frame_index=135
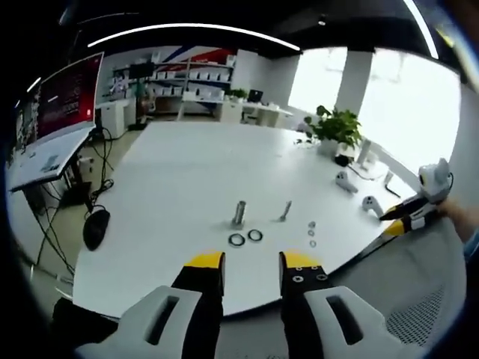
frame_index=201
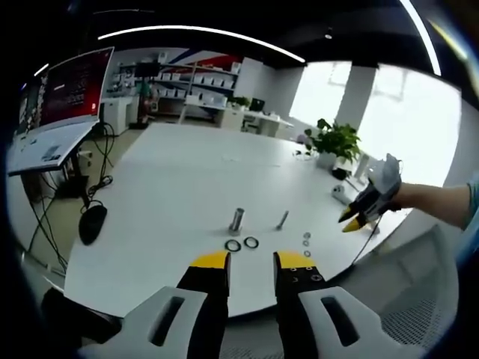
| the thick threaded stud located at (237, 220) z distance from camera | 0.34 m |
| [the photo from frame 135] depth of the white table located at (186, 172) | 0.51 m |
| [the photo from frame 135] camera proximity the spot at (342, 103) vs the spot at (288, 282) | The spot at (288, 282) |
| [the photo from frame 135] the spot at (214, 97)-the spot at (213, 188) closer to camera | The spot at (213, 188) |
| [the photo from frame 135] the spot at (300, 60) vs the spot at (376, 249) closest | The spot at (376, 249) |
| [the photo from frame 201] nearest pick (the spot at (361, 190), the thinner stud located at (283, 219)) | The thinner stud located at (283, 219) |
